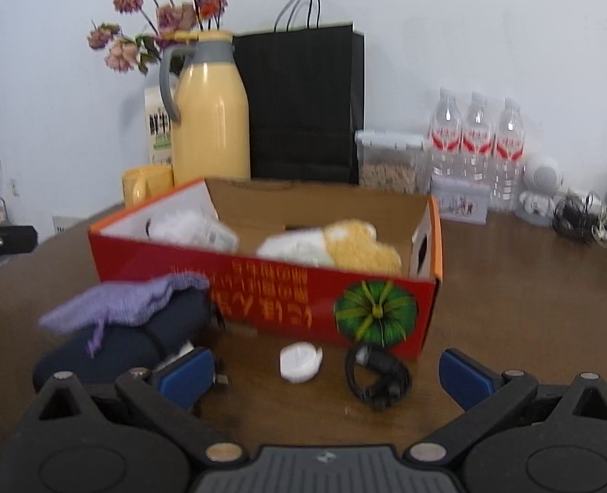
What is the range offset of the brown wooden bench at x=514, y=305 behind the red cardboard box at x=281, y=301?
5.0 centimetres
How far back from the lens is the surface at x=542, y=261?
39.8 centimetres
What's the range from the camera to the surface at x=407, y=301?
22.0 centimetres
